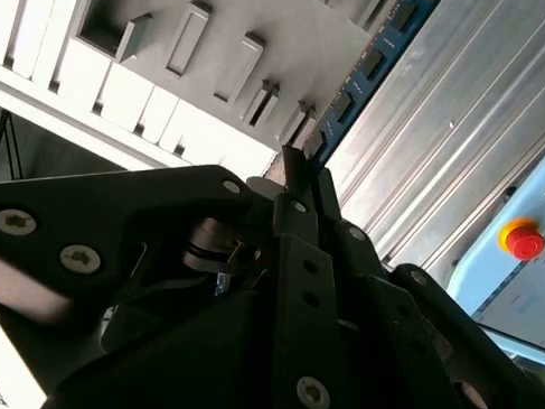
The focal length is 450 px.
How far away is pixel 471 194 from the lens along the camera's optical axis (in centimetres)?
42.7

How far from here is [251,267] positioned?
4.48 inches

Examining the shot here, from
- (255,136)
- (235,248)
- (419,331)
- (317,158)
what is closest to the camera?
(419,331)

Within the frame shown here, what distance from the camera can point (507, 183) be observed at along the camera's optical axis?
0.420m

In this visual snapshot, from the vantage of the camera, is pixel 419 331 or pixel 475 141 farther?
pixel 475 141

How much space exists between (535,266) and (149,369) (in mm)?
452

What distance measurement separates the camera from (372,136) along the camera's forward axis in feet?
1.314

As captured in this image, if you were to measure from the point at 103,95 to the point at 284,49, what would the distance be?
0.540 ft

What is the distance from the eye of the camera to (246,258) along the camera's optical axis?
11.7 cm

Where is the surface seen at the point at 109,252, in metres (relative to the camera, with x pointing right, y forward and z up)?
(-0.029, 0.079, -0.009)

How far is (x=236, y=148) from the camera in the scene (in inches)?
16.18

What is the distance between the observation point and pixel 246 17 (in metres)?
0.347

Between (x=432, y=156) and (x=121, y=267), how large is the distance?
14.89 inches

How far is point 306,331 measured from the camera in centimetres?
8.0

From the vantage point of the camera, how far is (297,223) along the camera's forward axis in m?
0.120

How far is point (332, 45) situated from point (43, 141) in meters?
1.188

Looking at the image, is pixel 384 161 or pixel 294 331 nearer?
pixel 294 331

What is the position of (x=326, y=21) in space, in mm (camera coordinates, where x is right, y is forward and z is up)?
(42, 349, 143)

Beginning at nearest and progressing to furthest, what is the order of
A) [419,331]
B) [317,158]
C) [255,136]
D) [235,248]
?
[419,331] < [235,248] < [317,158] < [255,136]

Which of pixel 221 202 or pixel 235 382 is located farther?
pixel 221 202

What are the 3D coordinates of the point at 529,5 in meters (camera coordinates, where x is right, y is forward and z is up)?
(0.201, 0.347, 0.156)

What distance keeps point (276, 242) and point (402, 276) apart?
4.3 centimetres
